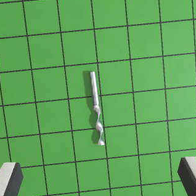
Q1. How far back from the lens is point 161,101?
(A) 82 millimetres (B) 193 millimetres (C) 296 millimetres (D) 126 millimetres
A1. (C)

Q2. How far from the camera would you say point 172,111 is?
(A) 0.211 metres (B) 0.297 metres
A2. (B)

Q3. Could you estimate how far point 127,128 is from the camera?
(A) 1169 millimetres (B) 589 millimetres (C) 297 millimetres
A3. (C)

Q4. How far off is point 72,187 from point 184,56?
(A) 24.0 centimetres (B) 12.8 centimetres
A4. (A)

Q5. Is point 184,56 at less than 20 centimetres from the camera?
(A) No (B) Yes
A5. (A)

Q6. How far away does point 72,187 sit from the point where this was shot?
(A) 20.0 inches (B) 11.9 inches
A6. (B)

